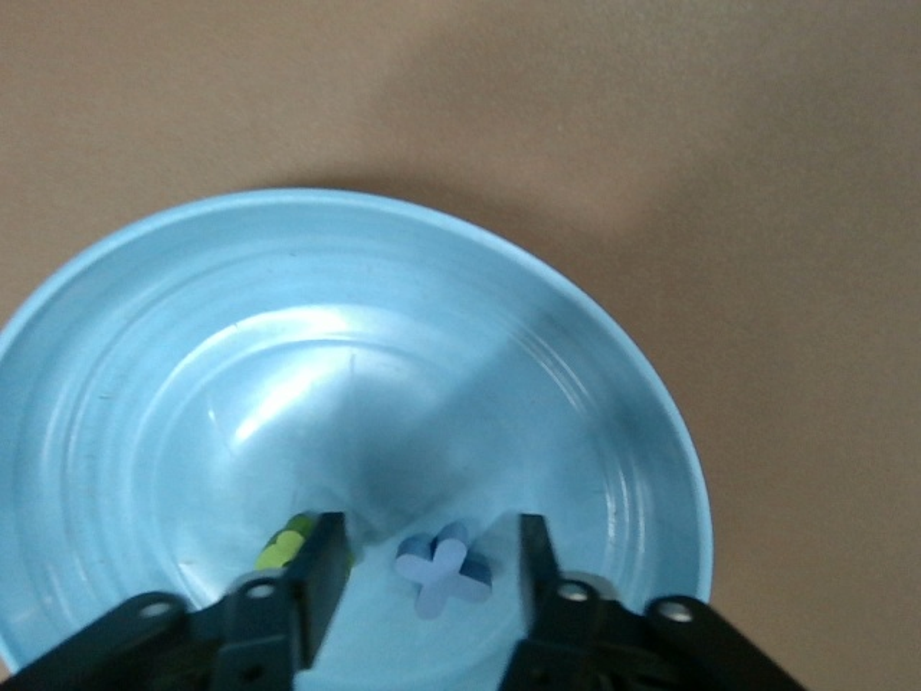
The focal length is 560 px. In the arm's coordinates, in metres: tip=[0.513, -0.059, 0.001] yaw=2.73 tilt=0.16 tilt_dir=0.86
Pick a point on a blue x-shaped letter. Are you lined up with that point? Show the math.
Blue x-shaped letter: pixel (448, 572)
Going straight down, the gripper lands at: (430, 562)
Offset right in the picture ≈ 0.005 m
Offset up in the picture ≈ -0.002 m
Picture right, in the arm's axes = (cos(yaw), sin(yaw)) = (cos(2.73), sin(2.73)) = (-0.916, 0.400)
Picture up, in the arm's axes = (-sin(yaw), cos(yaw)) = (-0.400, -0.916)
Move = offset right * picture right + offset up * picture up = 0.005 * (-0.916, 0.400) + (-0.002) * (-0.400, -0.916) = (-0.004, 0.004) m
Goal = tip + move = (0.513, -0.059) + (-0.004, 0.004) = (0.509, -0.055) m
Length of the move = sqrt((-0.004)^2 + 0.004^2) = 0.006 m
Lined up (within 0.02 m)? 0.006 < 0.02, so yes
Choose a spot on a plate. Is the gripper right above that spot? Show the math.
Plate: pixel (360, 333)
Going straight down, the gripper lands at: (430, 562)
Offset right in the picture ≈ -0.016 m
Offset up in the picture ≈ 0.069 m
Picture right, in the arm's axes = (cos(yaw), sin(yaw)) = (cos(2.73), sin(2.73)) = (-0.916, 0.400)
Picture up, in the arm's axes = (-sin(yaw), cos(yaw)) = (-0.400, -0.916)
Move = offset right * picture right + offset up * picture up = -0.016 * (-0.916, 0.400) + 0.069 * (-0.400, -0.916) = (-0.013, -0.070) m
Goal = tip + move = (0.513, -0.059) + (-0.013, -0.070) = (0.500, -0.129) m
Length of the move = sqrt((-0.013)^2 + (-0.070)^2) = 0.071 m
Lined up (within 0.02 m)? 0.071 >= 0.02, so no
